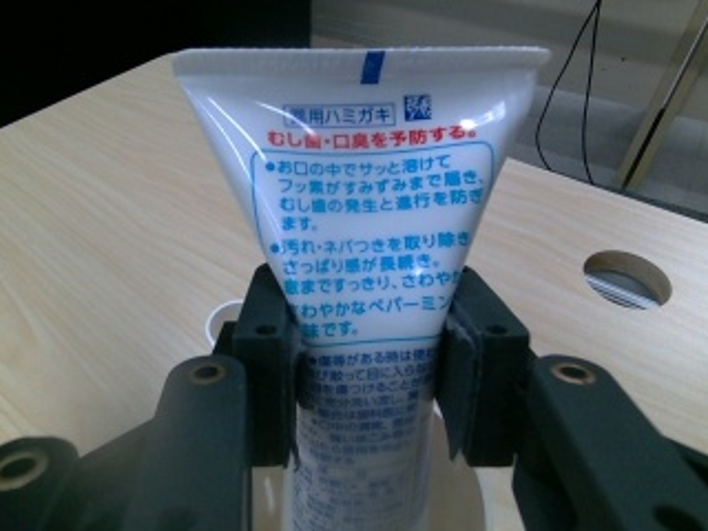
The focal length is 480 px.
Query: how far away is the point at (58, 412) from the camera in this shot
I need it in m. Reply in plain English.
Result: I'd estimate 0.249 m.
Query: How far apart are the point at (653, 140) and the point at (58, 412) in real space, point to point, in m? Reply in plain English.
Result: That's roughly 1.410 m.
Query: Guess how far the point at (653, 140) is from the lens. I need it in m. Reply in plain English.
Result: The depth is 1.254 m.
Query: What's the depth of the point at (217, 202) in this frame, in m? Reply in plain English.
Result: That's 0.373 m.
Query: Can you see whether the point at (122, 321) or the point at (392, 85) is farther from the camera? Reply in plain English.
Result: The farther one is the point at (122, 321).
